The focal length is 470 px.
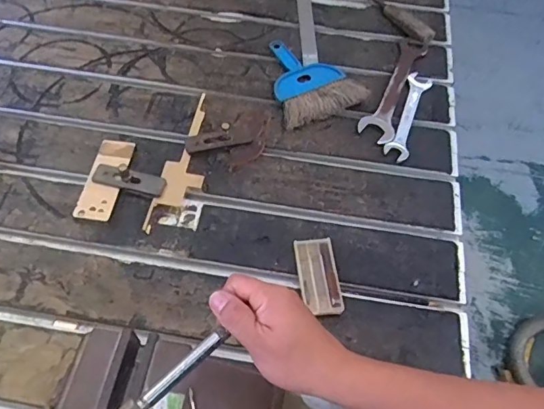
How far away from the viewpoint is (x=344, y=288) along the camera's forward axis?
1.930ft

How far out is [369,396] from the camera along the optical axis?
1.092 feet

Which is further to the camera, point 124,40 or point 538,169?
point 538,169

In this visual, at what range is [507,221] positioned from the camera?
4.964 feet

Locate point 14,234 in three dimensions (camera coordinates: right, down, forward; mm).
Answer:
(-334, 39, 608)

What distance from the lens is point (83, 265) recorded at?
58.9 cm

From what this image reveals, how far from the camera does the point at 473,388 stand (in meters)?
0.339

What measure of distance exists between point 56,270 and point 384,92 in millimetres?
543

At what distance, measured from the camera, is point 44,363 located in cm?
52.1

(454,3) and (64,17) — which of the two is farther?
(454,3)

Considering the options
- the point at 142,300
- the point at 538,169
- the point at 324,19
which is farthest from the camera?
the point at 538,169

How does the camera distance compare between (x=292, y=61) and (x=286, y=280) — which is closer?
(x=286, y=280)

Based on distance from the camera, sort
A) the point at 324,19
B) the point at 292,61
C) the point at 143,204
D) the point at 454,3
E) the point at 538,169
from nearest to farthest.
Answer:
the point at 143,204 → the point at 292,61 → the point at 324,19 → the point at 538,169 → the point at 454,3

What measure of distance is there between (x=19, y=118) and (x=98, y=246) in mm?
262

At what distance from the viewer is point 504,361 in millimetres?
1273

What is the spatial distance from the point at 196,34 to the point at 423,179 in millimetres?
460

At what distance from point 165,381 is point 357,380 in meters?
0.140

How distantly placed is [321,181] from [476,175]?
1132 millimetres

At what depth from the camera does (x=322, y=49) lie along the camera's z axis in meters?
0.799

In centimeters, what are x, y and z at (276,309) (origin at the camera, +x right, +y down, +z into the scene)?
(0.3, 7.9, 35.2)

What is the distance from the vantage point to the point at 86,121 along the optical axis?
0.711 metres

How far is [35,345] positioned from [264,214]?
314 millimetres

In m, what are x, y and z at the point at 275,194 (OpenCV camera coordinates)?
(0.005, -0.014, 0.655)
